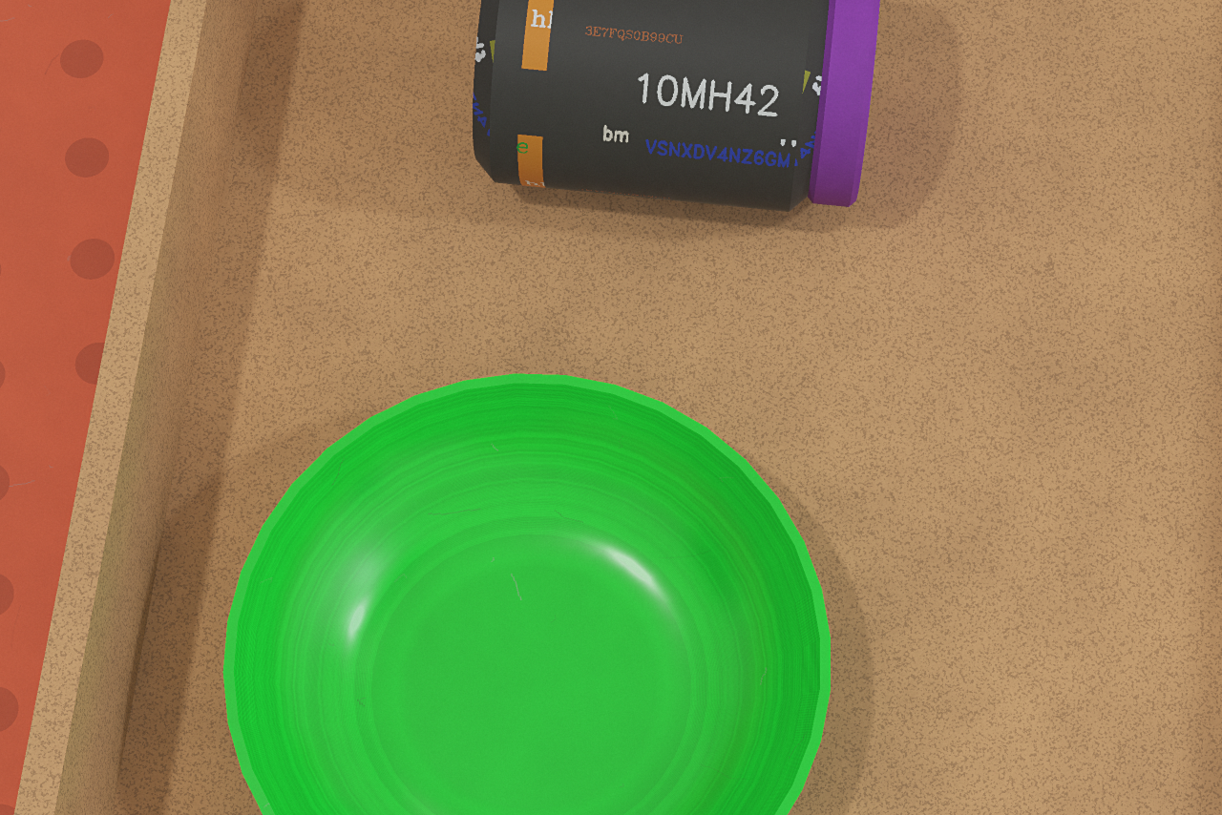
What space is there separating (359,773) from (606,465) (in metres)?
0.117

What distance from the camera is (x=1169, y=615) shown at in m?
0.830

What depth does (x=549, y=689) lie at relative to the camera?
81.9 centimetres

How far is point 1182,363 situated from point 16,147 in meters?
0.375

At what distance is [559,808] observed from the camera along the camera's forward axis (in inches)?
31.75

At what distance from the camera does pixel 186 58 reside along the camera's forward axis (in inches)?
32.23

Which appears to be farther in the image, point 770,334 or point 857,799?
point 770,334

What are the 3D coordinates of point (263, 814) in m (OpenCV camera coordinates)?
(-0.097, 0.113, 0.773)

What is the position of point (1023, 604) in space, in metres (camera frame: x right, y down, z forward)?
(0.123, 0.059, 0.832)

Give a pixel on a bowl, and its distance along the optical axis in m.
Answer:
[528,616], 0.827 m

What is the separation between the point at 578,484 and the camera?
0.833 m

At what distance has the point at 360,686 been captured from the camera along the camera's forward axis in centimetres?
81.8

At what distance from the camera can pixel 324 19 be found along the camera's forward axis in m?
0.905

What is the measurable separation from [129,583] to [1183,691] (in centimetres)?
31.0

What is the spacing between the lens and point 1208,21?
90.2cm
